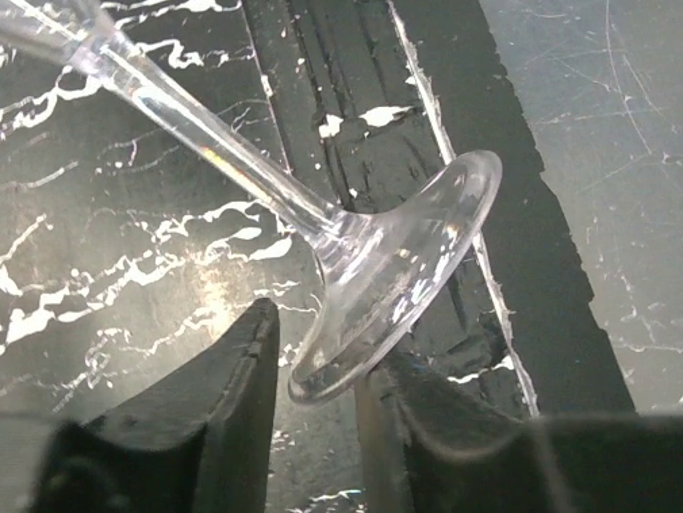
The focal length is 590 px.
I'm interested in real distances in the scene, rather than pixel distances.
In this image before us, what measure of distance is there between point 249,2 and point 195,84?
70 mm

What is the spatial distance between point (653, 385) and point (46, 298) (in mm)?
359

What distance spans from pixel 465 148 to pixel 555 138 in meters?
0.055

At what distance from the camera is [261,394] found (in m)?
0.124

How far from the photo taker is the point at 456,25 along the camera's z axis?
37.6cm

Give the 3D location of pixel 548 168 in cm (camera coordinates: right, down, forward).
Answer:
(12.5, -5.4, 35.7)

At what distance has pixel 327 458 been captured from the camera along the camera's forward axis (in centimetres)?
33.1

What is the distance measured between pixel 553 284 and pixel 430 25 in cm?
18.1

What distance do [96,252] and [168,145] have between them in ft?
0.264

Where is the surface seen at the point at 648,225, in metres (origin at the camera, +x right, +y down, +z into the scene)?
(0.182, -0.019, 0.350)

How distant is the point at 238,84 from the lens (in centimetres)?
37.4

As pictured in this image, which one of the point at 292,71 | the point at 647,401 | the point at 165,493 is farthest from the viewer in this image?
the point at 292,71

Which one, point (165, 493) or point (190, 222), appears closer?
point (165, 493)

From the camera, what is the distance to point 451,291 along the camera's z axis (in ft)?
1.143

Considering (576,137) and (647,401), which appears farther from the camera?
(576,137)

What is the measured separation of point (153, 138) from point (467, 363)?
0.238 m

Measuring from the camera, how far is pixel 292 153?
36.8 cm

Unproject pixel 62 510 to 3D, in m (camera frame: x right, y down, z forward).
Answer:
(-0.019, 0.017, 0.039)

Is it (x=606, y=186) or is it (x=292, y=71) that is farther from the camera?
(x=292, y=71)

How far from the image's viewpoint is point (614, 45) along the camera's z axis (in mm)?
371

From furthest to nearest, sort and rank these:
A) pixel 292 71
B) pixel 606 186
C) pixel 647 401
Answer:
pixel 292 71 > pixel 606 186 > pixel 647 401

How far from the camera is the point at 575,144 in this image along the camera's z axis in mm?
360

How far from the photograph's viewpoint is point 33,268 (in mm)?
356
